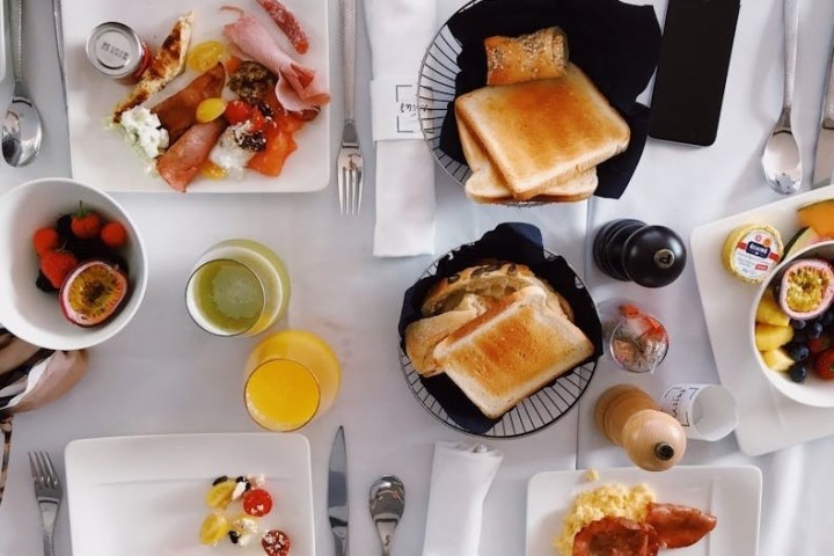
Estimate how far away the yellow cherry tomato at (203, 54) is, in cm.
103.2
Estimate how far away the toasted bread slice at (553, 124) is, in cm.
103.6
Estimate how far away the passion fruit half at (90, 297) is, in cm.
96.1
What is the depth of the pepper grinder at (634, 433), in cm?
101.9
